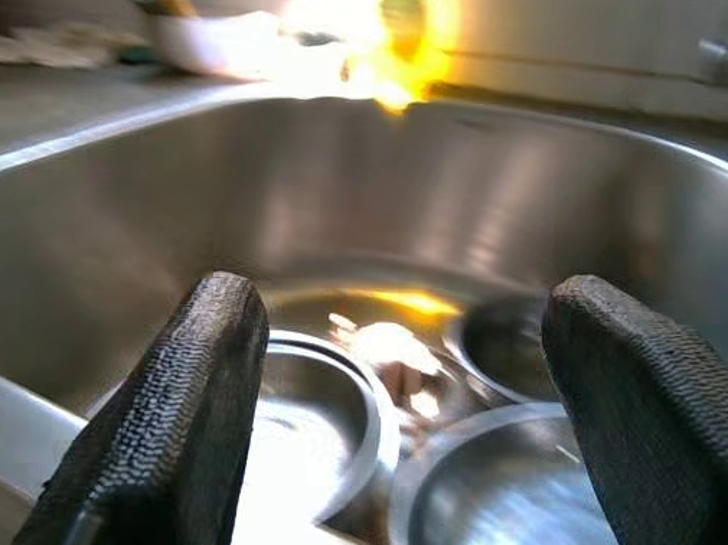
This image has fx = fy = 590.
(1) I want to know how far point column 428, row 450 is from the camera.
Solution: 341 mm
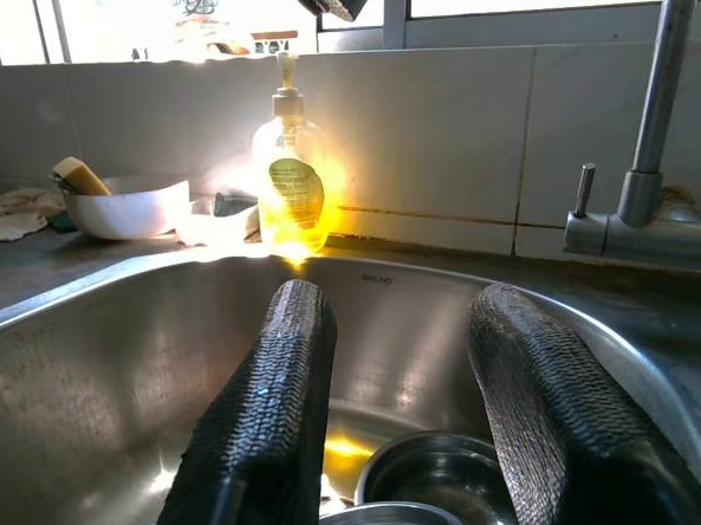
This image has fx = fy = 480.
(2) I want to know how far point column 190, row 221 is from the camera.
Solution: 525 mm
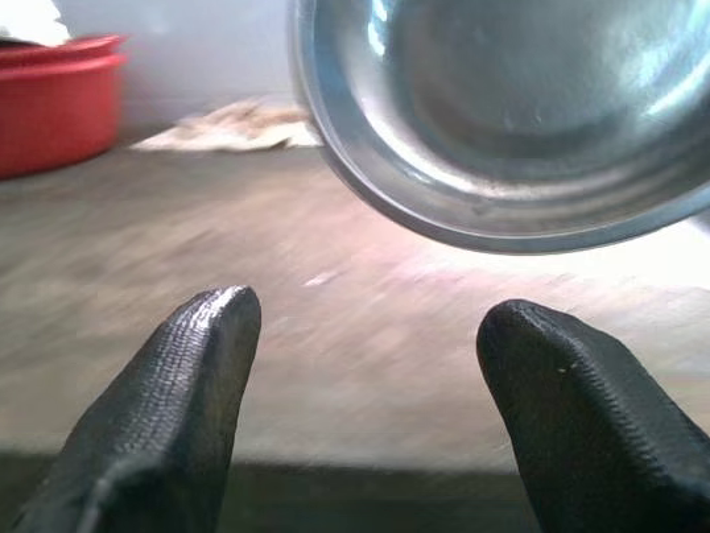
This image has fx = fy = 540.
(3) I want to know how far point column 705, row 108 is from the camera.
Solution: 148 mm
